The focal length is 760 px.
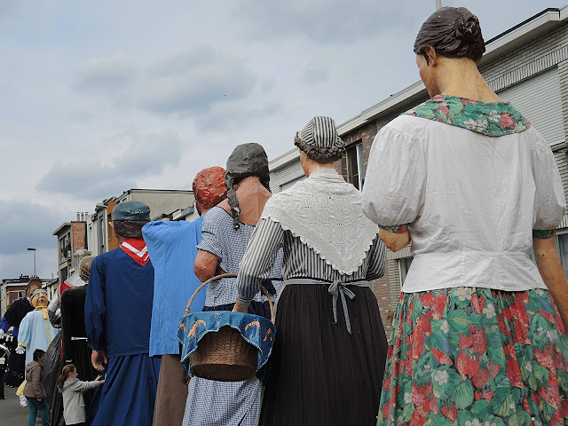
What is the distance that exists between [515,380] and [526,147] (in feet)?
2.72

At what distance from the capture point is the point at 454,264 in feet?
8.29

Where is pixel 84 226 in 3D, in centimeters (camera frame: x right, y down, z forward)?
(-2041, 141, 7738)

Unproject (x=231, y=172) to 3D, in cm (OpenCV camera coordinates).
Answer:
(-34, -26, 491)

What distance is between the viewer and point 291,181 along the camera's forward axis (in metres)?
33.1

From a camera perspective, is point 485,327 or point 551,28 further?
point 551,28

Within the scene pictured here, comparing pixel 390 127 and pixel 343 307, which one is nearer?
pixel 390 127

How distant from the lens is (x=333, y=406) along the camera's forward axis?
3.54m

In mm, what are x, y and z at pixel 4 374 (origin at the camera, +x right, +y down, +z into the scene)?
(-6370, 3676, 17234)

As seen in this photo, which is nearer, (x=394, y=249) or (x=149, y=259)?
(x=394, y=249)

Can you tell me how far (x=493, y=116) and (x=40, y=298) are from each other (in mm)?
11602

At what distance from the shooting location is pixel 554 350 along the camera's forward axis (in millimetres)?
2539

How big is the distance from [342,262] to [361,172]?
23.1 meters

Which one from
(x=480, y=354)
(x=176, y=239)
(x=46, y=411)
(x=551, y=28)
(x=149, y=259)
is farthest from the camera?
(x=551, y=28)

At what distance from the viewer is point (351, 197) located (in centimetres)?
393

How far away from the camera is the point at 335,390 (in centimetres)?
356

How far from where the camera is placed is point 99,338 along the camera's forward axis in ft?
21.4

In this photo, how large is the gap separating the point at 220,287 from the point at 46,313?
8830 millimetres

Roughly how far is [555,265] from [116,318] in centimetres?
449

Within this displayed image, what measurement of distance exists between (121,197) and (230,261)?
55915 millimetres

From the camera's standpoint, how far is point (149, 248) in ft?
19.3

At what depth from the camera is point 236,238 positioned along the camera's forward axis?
4.76m

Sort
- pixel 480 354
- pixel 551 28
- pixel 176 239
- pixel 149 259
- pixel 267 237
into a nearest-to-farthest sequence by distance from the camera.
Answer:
1. pixel 480 354
2. pixel 267 237
3. pixel 176 239
4. pixel 149 259
5. pixel 551 28
